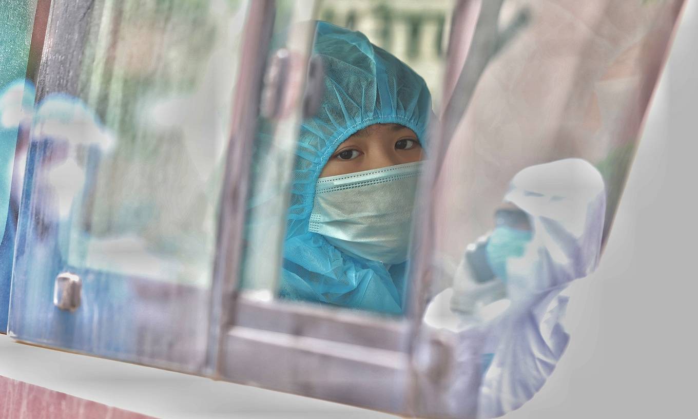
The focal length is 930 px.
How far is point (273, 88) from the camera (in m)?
0.728
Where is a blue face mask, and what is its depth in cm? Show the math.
Location: (367, 212)
Endpoints: (310, 223), (413, 203)
Size in pixels = √((413 − 310)² + (223 − 203)²) = 105 px
Real size ≈ 10.7 cm
Depth = focal length × real size / size in pixels = 930 × 10.7 / 105 = 94.8 cm
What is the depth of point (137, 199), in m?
0.772
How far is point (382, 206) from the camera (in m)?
0.929
